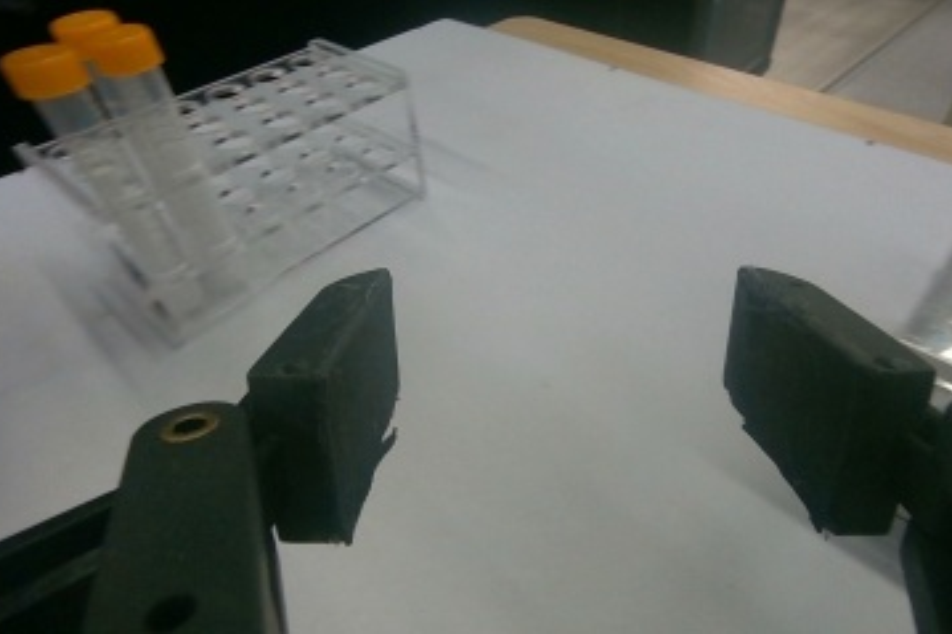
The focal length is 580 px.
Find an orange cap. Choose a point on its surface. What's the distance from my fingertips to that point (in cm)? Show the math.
Where the fingertips would meet: at (567, 349), depth ≈ 11.2 cm
Orange cap: at (43, 70), depth ≈ 18.9 cm
Ahead = object depth − fingertip depth = 18.9 − 11.2 = 7.7 cm
Right of the fingertips ≈ -16.7 cm
Down from the fingertips ≈ -8.8 cm
Total distance = √(ahead² + right² + down²) = √(7.7² + (-16.7)² + (-8.8)²) = 20.4 cm
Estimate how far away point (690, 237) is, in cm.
30.3
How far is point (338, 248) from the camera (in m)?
0.30
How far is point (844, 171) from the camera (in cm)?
34.3
